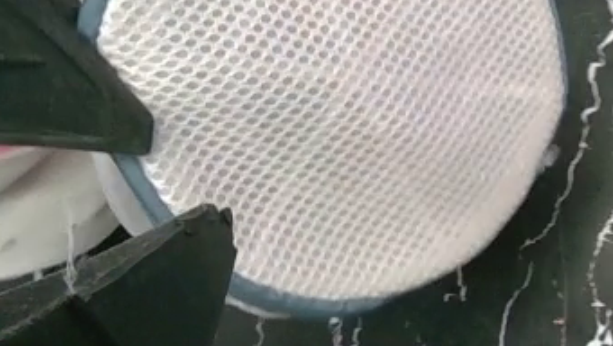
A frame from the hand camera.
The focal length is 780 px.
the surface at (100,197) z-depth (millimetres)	441
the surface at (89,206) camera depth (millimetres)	442
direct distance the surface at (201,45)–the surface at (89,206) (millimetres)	228
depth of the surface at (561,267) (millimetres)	351
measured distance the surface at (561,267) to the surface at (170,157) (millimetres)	199
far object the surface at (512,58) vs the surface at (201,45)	surface at (512,58)
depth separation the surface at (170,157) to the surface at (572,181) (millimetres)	121
